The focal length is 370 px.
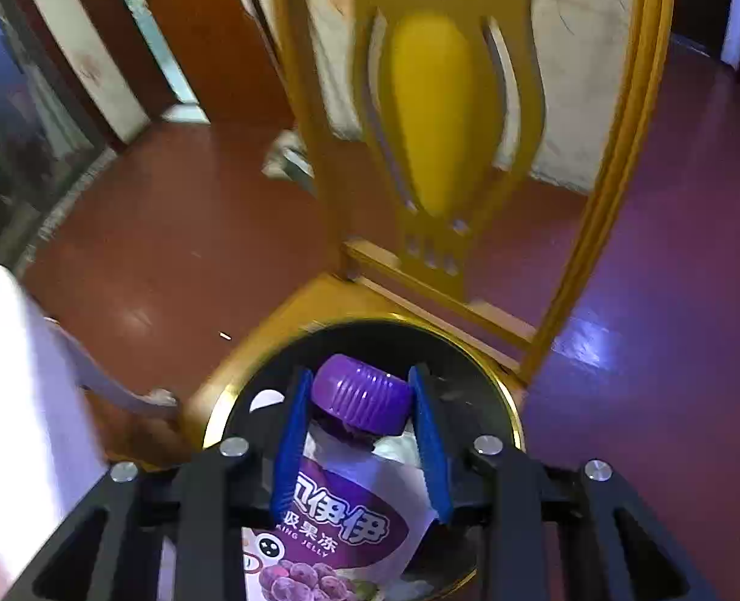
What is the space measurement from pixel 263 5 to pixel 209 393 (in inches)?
54.85

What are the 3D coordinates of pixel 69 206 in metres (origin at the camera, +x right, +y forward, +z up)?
(-2.184, 1.978, 0.653)

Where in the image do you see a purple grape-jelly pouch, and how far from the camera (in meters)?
[337, 536], 0.099 meters

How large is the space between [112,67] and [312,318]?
2626 millimetres

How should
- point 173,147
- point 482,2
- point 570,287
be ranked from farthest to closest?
point 173,147, point 570,287, point 482,2

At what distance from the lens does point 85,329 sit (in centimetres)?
131.7

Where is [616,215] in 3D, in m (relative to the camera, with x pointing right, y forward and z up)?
(0.209, 0.258, 0.069)

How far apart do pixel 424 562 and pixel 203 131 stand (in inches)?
93.44

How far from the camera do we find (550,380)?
87.9 cm

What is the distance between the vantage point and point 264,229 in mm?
1370

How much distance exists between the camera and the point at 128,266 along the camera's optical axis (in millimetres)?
1451

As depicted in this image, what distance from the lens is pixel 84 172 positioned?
2071mm

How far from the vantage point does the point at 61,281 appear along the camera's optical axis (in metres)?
1.54

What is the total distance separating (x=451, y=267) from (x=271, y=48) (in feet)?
4.48

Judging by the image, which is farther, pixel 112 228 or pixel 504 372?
pixel 112 228

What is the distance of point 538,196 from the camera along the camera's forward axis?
3.874ft

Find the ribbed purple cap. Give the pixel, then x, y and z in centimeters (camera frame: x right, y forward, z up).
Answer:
(362, 396), at (-0.2, 10.2, -2.7)

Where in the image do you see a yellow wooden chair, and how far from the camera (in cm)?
(433, 110), 33.0 cm

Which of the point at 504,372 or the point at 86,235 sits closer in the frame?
the point at 504,372

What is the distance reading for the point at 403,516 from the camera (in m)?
0.10
